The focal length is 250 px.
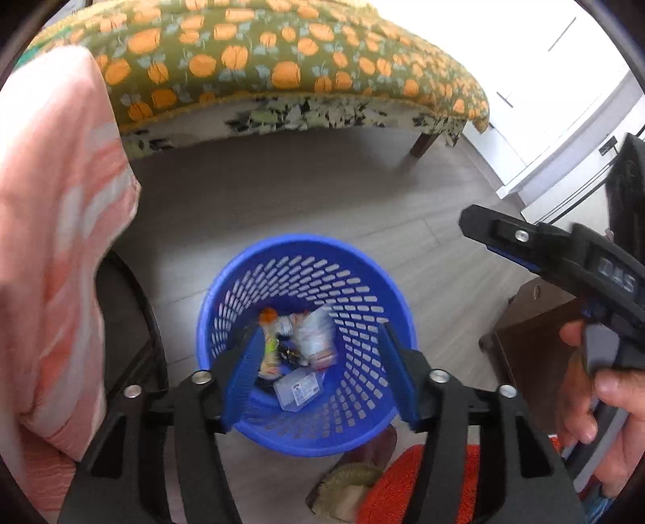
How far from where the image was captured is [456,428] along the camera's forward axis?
49 millimetres

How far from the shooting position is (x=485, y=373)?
0.63 metres

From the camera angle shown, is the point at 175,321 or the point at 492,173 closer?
the point at 175,321

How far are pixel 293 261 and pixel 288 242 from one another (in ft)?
0.16

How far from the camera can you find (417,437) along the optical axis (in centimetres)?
49.7

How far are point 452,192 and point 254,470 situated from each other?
1.21m

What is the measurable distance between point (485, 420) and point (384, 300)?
0.27m

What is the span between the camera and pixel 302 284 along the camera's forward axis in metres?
0.40

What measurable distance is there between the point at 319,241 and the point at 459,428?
266 mm

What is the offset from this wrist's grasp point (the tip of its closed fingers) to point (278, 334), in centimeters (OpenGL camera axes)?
(-7.8, -8.2, -30.6)

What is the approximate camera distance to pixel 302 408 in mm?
390

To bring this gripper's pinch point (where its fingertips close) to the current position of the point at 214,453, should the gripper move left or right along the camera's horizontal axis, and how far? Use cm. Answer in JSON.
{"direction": "left", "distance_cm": 2.7}

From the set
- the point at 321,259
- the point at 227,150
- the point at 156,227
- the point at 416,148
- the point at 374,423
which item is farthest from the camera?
the point at 416,148

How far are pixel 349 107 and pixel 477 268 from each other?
727 mm

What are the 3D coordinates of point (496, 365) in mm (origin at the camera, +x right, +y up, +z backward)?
(617, -332, -660)

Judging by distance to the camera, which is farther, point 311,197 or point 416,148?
point 416,148

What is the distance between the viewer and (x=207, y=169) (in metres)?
0.58

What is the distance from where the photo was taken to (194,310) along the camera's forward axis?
0.45 m

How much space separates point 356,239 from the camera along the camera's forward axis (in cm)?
65.5

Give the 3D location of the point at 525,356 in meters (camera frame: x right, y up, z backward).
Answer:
(0.664, -0.277, -0.559)

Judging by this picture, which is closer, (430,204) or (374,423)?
(374,423)

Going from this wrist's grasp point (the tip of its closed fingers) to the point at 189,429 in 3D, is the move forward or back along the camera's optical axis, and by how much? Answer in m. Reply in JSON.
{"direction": "back", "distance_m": 0.081}

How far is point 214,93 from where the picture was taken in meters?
0.27

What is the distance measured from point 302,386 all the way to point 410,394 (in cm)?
38.0

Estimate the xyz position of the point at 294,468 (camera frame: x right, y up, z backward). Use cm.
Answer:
(-5.6, -40.8, -38.8)

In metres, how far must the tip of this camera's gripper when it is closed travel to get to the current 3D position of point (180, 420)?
0.09

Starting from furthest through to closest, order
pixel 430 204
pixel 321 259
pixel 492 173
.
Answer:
1. pixel 492 173
2. pixel 430 204
3. pixel 321 259
